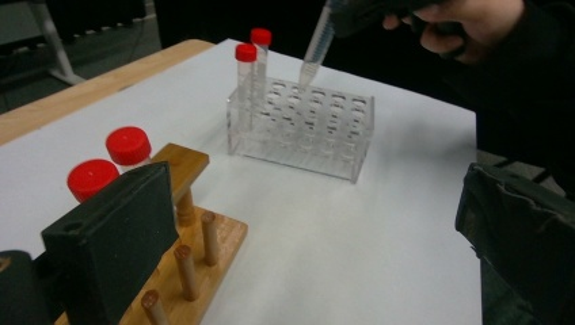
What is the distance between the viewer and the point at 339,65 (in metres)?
1.028

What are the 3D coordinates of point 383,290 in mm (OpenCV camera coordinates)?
(80, 107, 245)

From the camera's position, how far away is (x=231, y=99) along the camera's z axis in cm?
30.8

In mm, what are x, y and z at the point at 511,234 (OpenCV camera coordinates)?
(52, 17, 68)

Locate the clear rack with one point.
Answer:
[299, 127]

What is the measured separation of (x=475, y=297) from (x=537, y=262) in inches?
9.16

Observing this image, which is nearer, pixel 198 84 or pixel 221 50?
pixel 198 84

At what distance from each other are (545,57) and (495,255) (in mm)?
299

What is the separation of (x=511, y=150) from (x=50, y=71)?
7.718ft

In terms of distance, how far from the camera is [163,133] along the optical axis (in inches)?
14.61

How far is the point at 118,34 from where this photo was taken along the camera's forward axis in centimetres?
211.5

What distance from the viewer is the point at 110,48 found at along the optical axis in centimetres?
193.7

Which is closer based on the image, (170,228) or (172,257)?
(170,228)

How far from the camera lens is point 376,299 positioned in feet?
0.784

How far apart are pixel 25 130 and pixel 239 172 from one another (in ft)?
0.956

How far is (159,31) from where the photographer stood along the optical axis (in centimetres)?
140.5

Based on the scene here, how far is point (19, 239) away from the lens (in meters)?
0.246

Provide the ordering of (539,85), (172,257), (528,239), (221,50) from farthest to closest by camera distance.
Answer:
(221,50) → (539,85) → (172,257) → (528,239)
